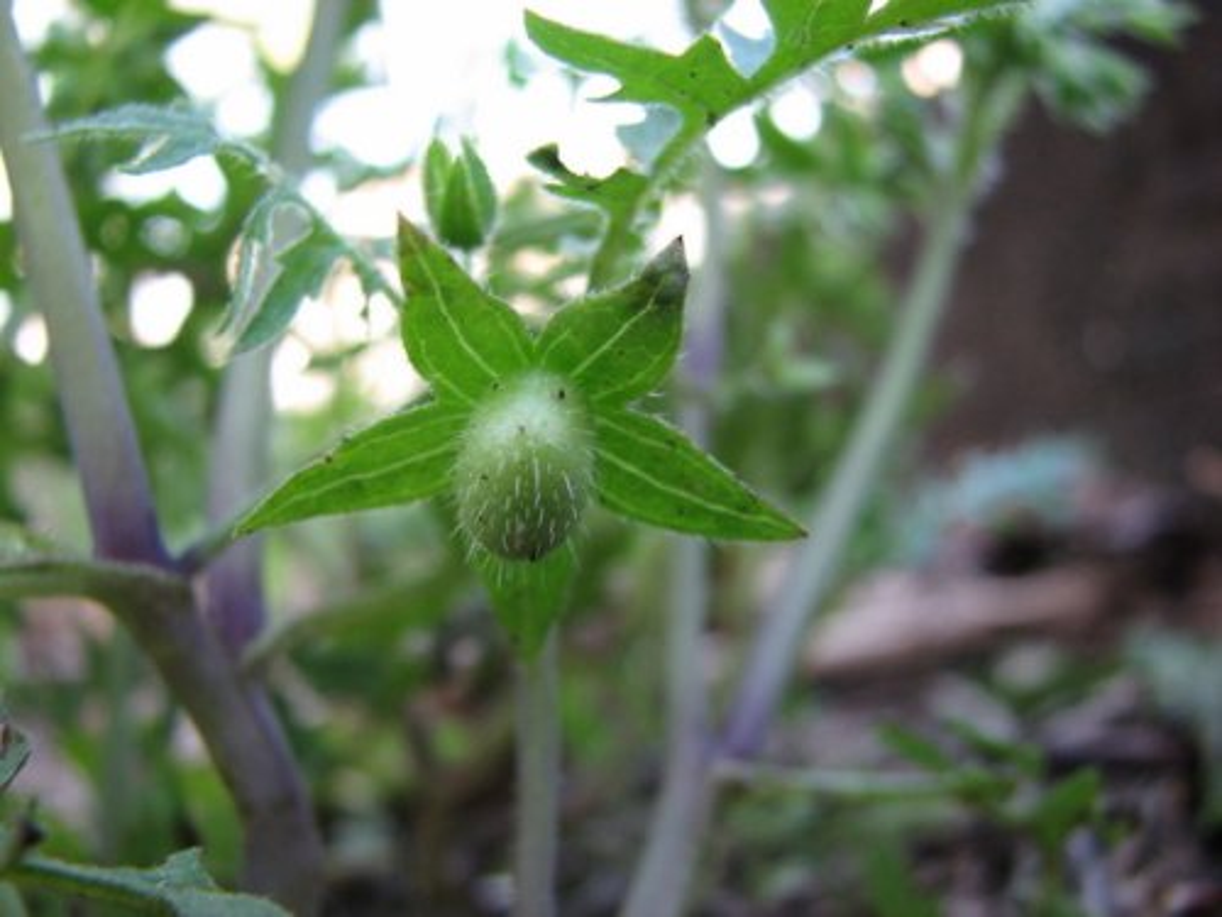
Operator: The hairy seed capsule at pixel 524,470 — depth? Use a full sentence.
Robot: Measured from the camera, the hairy seed capsule at pixel 524,470 is 7.1 centimetres away.
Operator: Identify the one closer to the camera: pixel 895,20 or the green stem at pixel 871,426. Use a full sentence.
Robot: Of pixel 895,20 and the green stem at pixel 871,426, the shallower in depth is pixel 895,20.
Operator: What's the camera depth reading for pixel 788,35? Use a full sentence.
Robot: The z-distance from the camera to pixel 788,35 is 7.7 centimetres.
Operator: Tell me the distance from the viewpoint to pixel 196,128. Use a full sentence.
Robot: Pixel 196,128 is at a depth of 7.6 centimetres.
